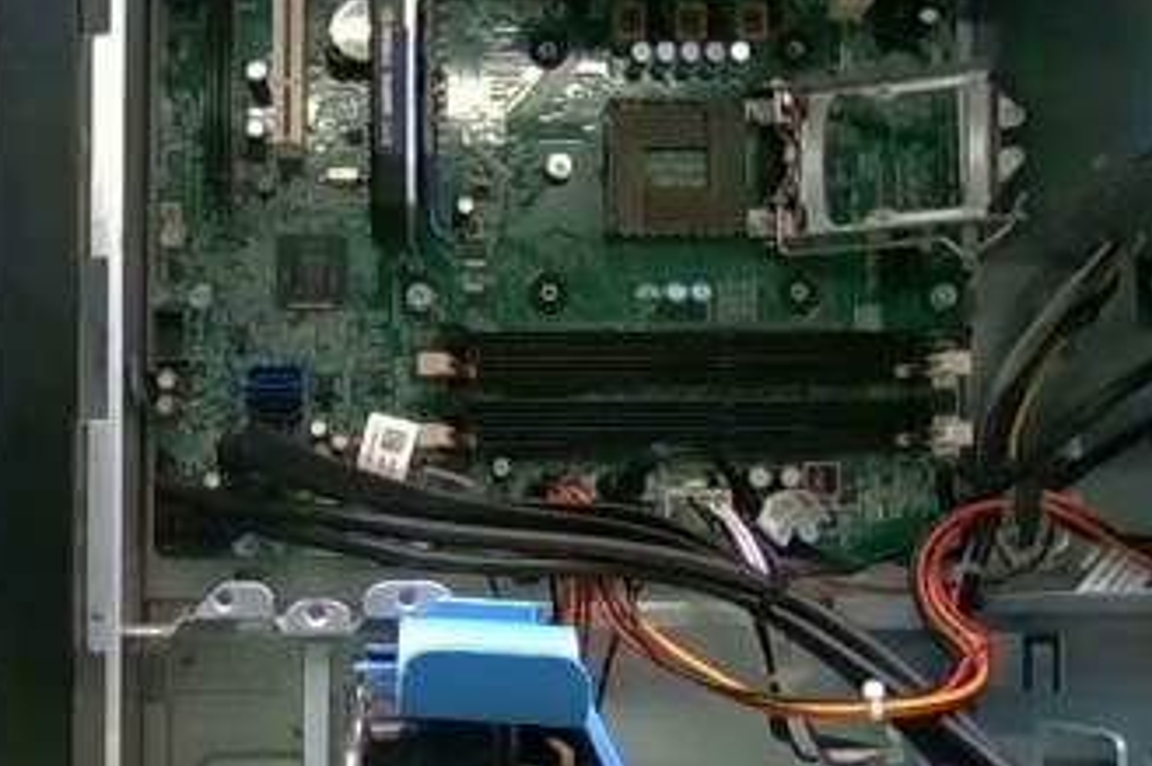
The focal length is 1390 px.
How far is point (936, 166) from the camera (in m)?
0.416
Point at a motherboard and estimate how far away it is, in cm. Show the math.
Pixel: (576, 124)
Opposite edges: (155, 153), (1005, 168)
Apparent span = √((1005 − 155)² + (168 − 153)²) = 850 px
True span ≈ 24.7 cm
Distance from the camera = focal length × true span / apparent span = 1390 × 24.7 / 850 = 40.4 cm
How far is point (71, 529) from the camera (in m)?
0.260
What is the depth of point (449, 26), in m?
0.422
